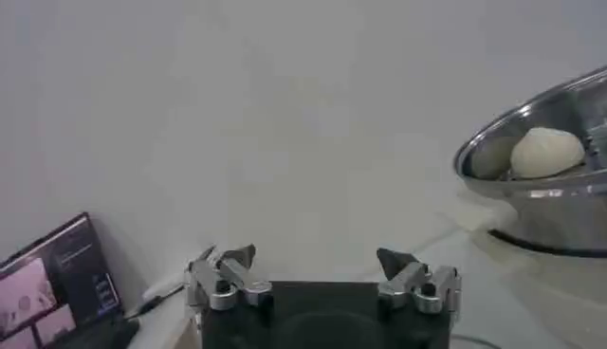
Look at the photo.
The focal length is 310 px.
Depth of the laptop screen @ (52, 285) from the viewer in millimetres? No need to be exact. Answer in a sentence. Its depth is about 739 mm.
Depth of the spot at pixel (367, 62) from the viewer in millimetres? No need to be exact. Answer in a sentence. Its depth is about 616 mm.
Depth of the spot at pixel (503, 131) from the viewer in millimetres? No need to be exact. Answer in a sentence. Its depth is about 436 mm.
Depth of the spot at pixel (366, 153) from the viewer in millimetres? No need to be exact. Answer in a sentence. Its depth is about 654 mm.
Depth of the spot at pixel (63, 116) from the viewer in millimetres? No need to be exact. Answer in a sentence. Its depth is about 701 mm.
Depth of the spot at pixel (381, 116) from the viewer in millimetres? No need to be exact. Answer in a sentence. Its depth is about 634 mm.
